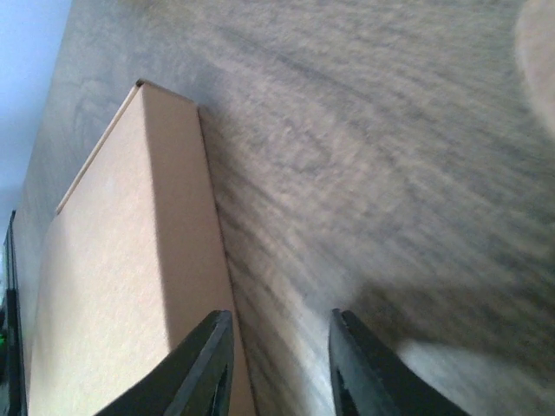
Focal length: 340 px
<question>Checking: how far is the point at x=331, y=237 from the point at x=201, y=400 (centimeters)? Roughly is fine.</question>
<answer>6cm</answer>
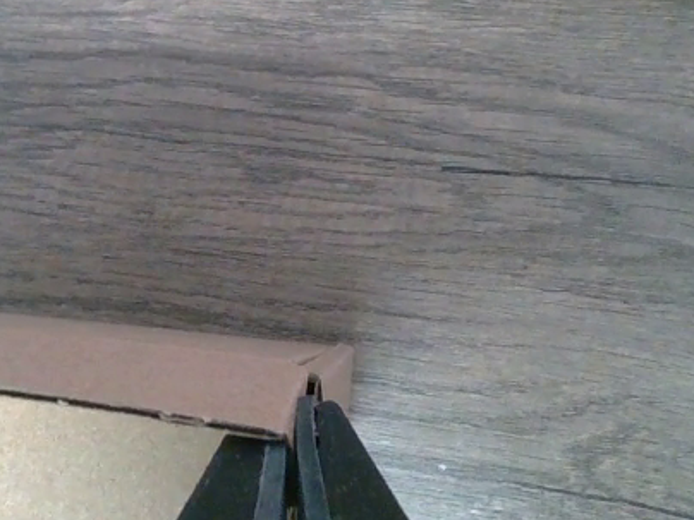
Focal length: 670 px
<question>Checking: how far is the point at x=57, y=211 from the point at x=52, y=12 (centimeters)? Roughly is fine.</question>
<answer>8cm</answer>
